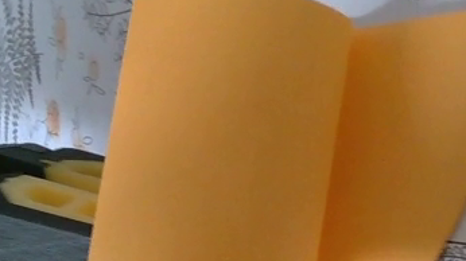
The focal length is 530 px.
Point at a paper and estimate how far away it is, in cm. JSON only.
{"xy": [229, 166], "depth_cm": 8.7}
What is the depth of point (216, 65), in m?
0.085
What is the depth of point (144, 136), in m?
0.088
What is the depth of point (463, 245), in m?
0.095
